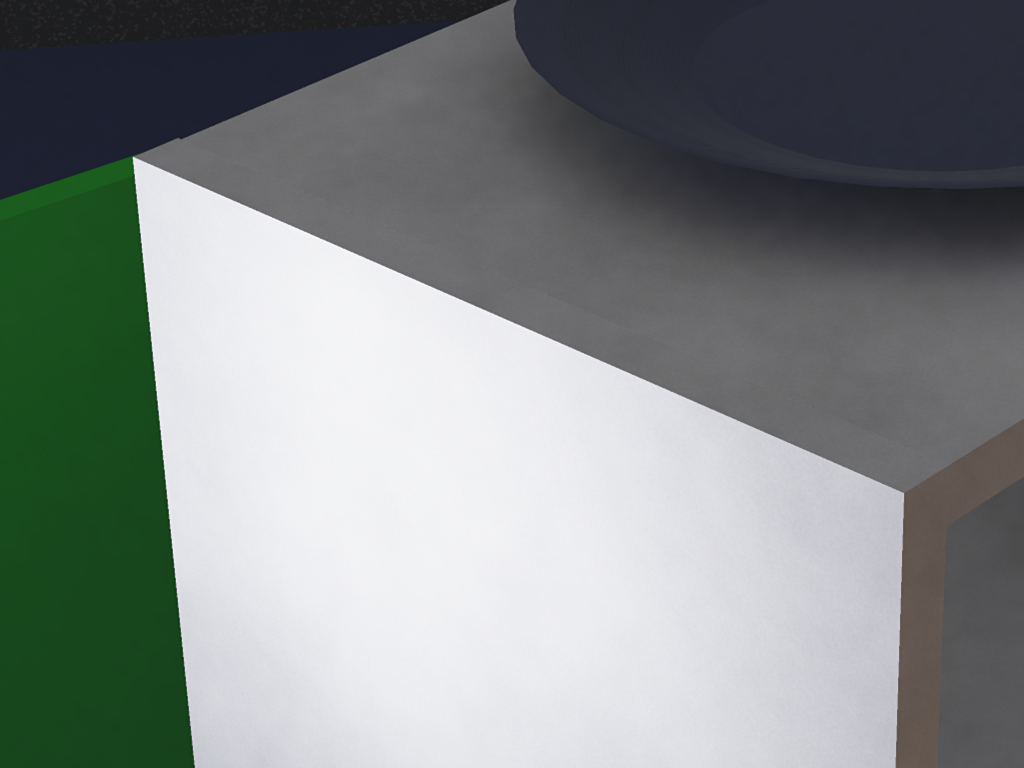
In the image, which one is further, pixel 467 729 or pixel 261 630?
pixel 261 630

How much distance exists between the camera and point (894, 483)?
2.330 ft

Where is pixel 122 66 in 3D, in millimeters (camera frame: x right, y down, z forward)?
(-460, -375, 3755)

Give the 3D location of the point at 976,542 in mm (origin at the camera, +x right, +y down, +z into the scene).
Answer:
(143, 49, 976)

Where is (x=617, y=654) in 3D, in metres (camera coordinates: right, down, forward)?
(0.027, 0.068, 0.803)

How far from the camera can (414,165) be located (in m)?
0.86

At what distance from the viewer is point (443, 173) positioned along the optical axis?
33.82 inches

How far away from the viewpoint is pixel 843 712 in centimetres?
74.9

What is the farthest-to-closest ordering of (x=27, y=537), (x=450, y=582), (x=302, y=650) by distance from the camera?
1. (x=27, y=537)
2. (x=302, y=650)
3. (x=450, y=582)

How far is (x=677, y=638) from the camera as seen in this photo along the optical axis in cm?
78.3

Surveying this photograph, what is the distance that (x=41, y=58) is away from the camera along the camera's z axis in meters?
3.78

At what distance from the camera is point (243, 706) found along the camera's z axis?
941 millimetres

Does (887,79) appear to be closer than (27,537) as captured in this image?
Yes

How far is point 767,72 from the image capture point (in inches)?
35.44

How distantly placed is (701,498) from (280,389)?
6.12 inches

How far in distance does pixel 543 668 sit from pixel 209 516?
134mm

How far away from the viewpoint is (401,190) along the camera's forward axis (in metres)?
0.85

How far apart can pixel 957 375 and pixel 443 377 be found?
0.14 meters

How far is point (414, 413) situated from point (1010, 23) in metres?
0.23

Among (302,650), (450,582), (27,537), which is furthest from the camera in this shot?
(27,537)

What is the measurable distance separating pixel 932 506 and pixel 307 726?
265 millimetres

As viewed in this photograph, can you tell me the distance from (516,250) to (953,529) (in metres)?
0.23
